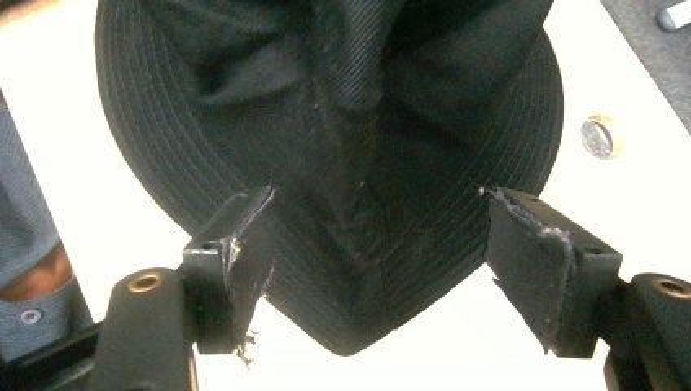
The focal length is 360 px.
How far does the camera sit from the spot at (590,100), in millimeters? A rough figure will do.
370
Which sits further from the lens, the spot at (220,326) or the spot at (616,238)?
spot at (616,238)
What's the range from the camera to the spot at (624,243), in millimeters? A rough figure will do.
346
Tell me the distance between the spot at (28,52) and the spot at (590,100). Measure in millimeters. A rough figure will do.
572
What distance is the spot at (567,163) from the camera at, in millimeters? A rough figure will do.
357
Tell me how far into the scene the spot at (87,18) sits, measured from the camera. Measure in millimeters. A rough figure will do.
355
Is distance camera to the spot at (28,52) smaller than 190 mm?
no
